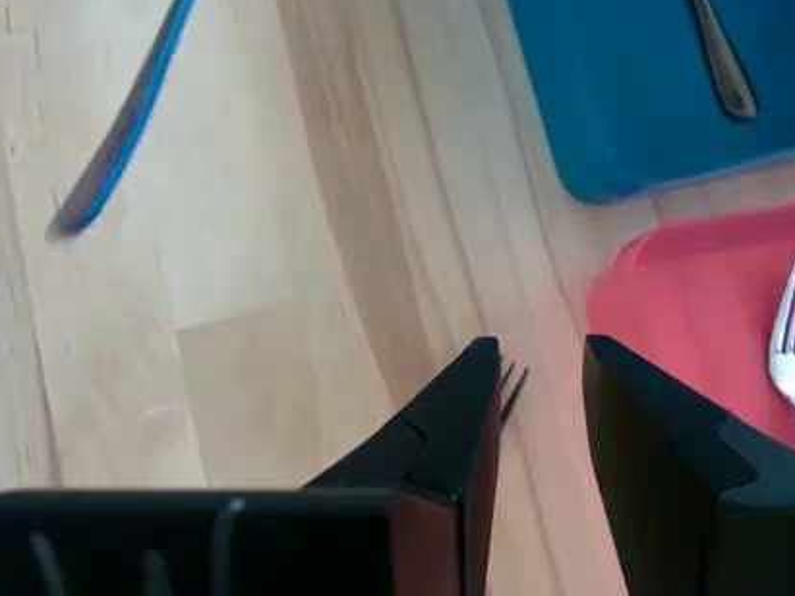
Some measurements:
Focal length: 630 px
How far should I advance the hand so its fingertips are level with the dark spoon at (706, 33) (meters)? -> Approximately 0.225 meters.
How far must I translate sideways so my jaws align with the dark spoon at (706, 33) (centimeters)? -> Best guess: 9.4 centimeters right.
